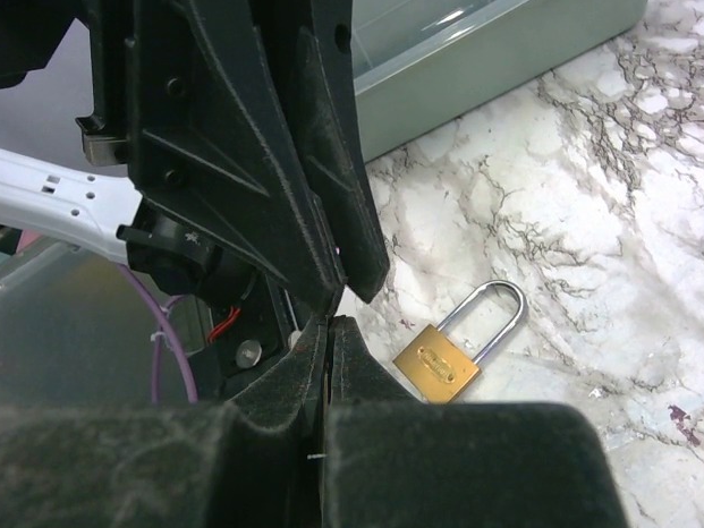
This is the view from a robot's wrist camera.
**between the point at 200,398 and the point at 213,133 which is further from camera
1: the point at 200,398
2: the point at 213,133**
1

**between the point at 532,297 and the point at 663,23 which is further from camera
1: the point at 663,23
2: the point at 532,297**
1

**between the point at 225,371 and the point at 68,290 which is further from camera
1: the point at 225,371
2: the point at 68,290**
2

